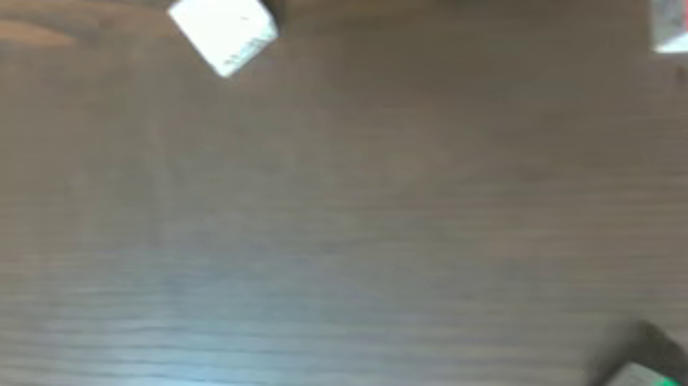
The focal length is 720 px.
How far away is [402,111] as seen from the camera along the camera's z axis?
316 mm

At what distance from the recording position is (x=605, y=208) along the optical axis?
0.316m

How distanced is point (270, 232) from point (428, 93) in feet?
0.293

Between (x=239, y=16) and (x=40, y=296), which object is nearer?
(x=239, y=16)

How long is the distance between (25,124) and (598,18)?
0.251 m

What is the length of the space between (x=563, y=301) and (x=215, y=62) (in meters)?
0.173

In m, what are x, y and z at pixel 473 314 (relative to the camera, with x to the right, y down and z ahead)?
(0.052, 0.051, 0.314)

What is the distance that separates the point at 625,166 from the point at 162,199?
19.4cm

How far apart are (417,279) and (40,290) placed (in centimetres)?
16.9

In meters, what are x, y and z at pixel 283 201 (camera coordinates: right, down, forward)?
(-0.027, 0.004, 0.313)

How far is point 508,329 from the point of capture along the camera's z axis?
0.314m

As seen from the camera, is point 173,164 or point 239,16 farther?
point 173,164

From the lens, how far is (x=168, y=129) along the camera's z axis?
31.3 centimetres

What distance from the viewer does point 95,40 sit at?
31.4 centimetres

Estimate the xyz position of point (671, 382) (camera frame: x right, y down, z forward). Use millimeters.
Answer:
(118, 70, 286)

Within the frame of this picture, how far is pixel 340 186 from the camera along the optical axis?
314 mm

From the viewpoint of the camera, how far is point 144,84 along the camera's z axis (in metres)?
0.314

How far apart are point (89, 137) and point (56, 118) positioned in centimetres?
1.8

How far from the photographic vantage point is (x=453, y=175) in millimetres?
316

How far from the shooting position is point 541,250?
0.315 meters
